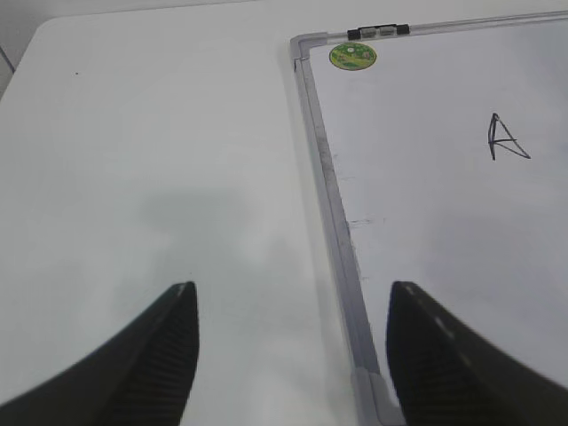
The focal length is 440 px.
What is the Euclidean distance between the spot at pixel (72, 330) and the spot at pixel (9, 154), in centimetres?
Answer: ~22.8 cm.
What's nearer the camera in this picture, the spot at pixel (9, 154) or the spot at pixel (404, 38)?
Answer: The spot at pixel (9, 154).
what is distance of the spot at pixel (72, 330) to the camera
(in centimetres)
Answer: ~33.4 cm.
